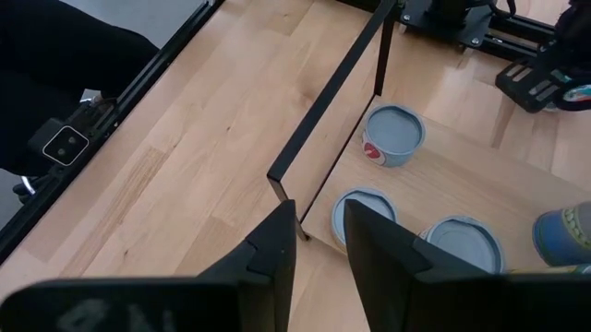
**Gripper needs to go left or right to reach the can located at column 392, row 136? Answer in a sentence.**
To line up with the can located at column 392, row 136, the gripper must shift right.

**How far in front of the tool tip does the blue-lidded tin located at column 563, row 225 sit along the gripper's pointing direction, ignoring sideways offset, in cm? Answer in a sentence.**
The axial distance from the jaws to the blue-lidded tin located at column 563, row 225 is 14.1 cm.

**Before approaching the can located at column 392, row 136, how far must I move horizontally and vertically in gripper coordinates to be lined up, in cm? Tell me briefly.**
The gripper should go 9.7 cm right and 2.9 cm down.

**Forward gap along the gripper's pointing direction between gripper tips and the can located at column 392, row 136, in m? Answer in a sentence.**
In the pointing direction, the distance still to close between the jaws and the can located at column 392, row 136 is 0.221 m.

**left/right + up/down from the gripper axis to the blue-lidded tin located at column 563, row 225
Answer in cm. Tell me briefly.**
You'd move 24.0 cm right and 9.2 cm down.

